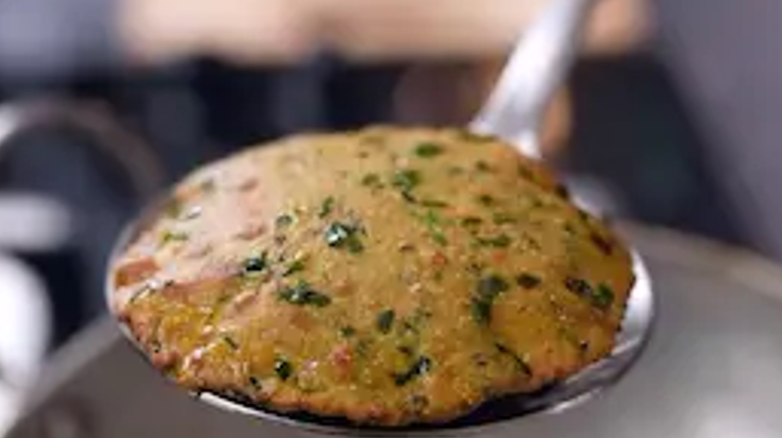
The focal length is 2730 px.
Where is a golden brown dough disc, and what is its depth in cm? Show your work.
Pixel: (375, 275)
Edges: (114, 275), (631, 275)
Span in pixels = 631 − 114 = 517 px
Physical span ≈ 10.3 cm
Distance = focal length × physical span ÷ span in pixels = 2730 × 10.3 ÷ 517 = 54.4 cm
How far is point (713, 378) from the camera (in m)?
0.644
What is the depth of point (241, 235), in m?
0.558
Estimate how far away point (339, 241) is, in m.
0.545
